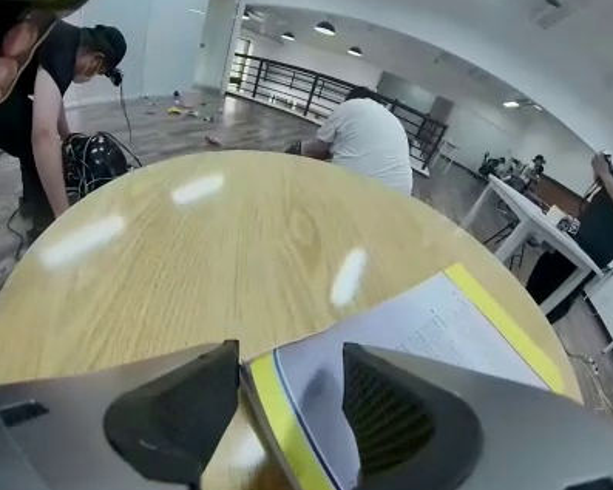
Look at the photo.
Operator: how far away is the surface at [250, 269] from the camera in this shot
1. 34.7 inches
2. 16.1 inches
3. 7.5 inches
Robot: 3. 7.5 inches
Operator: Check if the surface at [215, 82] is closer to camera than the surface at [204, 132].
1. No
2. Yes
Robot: 1. No
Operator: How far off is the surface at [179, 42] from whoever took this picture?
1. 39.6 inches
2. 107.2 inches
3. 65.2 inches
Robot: 2. 107.2 inches
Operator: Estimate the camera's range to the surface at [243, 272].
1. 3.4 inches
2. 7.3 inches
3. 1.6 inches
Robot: 2. 7.3 inches
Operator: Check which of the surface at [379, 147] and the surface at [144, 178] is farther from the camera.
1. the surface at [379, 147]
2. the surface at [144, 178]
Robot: 1. the surface at [379, 147]
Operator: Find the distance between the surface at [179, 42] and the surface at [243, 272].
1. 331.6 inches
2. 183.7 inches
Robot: 2. 183.7 inches
